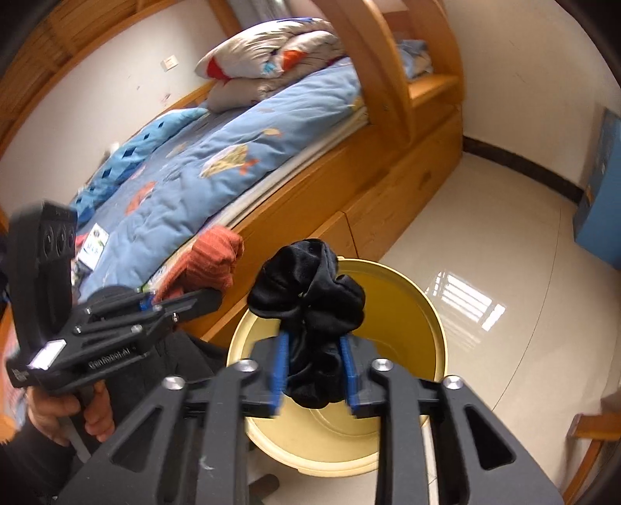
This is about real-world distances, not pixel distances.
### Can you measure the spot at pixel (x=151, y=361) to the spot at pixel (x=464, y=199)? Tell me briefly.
About 89.3 cm, straight-line.

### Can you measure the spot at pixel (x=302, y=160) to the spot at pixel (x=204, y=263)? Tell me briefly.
About 30.0 cm, straight-line.

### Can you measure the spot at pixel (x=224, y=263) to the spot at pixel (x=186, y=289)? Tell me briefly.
About 4.1 cm, straight-line.

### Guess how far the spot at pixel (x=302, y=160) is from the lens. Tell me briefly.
Approximately 38.4 cm.

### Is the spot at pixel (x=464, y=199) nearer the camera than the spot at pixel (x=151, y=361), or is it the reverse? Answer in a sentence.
That's the spot at pixel (x=151, y=361).

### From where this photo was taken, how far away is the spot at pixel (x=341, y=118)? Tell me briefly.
Maybe 38.7 cm.

